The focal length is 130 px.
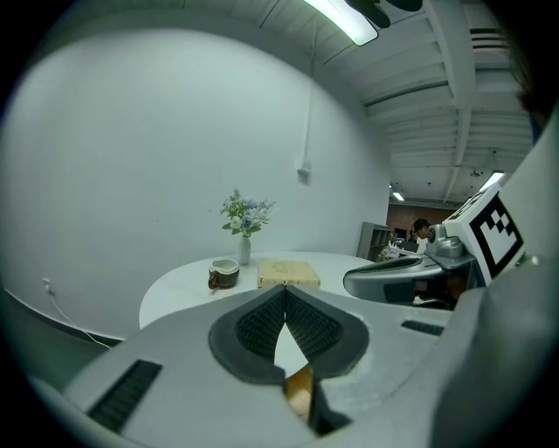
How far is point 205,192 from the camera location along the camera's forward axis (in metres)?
0.579

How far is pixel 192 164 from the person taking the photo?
1.724 feet

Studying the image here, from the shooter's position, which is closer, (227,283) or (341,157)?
(227,283)

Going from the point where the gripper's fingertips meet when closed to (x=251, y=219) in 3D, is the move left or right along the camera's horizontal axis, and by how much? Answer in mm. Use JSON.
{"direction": "left", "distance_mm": 107}

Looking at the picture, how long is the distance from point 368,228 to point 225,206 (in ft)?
4.788

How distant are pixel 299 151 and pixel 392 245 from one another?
3785 millimetres

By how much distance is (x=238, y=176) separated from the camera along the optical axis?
25.58 inches

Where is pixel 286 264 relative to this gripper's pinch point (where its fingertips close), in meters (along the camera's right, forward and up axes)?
(0.013, 0.434, -0.124)

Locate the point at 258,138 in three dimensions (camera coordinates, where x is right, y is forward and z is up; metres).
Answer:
(-0.130, 0.667, 0.478)

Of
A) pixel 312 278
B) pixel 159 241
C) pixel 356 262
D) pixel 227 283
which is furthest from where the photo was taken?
pixel 356 262

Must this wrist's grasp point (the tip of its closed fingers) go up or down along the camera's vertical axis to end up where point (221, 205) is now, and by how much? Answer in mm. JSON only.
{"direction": "up", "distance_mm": 143}

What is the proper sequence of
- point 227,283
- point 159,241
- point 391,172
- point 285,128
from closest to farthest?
1. point 227,283
2. point 159,241
3. point 285,128
4. point 391,172

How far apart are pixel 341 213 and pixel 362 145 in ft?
2.864

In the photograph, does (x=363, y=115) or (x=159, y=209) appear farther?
(x=363, y=115)

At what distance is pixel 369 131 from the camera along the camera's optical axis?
4.230ft

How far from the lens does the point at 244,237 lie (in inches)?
22.45

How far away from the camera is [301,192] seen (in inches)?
34.31

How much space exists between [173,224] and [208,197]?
0.214m

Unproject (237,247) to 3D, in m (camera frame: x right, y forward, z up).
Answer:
(-0.247, 0.697, -0.134)

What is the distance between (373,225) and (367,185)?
45.9 centimetres

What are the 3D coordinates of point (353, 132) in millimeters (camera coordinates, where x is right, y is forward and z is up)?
(737, 1109, 936)

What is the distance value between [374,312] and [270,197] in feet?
2.437

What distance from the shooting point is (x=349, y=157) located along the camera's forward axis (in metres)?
1.105

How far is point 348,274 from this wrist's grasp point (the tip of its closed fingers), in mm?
68

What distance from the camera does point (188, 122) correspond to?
47.0cm

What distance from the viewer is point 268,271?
459 millimetres

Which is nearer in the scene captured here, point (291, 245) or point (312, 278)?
point (312, 278)
